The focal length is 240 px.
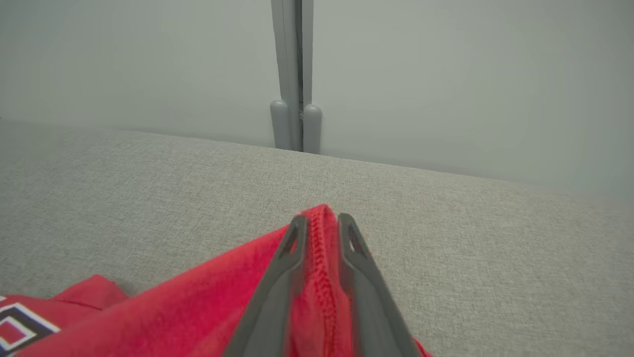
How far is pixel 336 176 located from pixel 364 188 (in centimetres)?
2.9

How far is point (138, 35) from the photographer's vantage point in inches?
18.02

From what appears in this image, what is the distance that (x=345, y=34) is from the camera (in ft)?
1.317

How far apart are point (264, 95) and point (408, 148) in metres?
0.337

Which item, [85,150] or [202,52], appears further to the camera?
[202,52]

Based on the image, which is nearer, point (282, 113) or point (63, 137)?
point (63, 137)

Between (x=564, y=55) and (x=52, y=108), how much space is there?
1.158 m

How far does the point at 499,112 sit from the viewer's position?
454 mm

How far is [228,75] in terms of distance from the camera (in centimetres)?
49.4

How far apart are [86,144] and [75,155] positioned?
0.020 metres

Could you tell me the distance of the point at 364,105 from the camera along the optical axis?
1.627 feet

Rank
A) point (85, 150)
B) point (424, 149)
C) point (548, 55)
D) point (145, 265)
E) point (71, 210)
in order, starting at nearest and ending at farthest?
point (145, 265)
point (71, 210)
point (85, 150)
point (548, 55)
point (424, 149)

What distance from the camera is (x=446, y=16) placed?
35.6 cm

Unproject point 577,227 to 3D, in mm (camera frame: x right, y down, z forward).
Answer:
(231, 26, 209)

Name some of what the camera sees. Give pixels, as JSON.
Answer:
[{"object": "red stitched hem", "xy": [323, 258]}]

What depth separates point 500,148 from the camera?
20.21 inches

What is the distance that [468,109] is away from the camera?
1.510 ft

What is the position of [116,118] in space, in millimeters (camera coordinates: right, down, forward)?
(-534, -211, 641)
